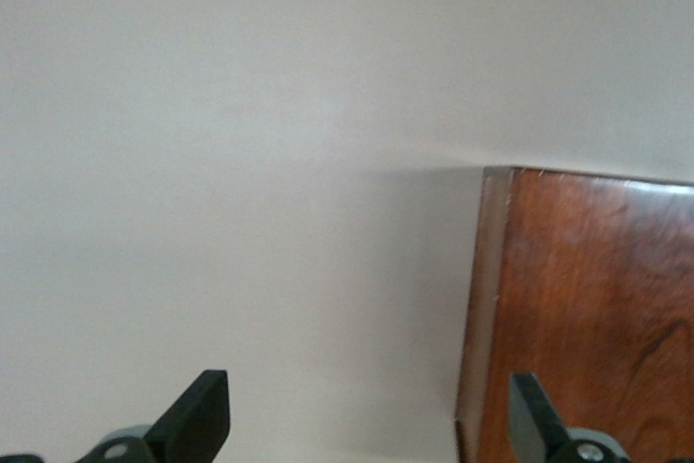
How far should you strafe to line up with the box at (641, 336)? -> Right: 217 mm.
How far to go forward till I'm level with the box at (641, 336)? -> 236 mm.
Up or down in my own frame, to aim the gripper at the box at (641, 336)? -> Down.
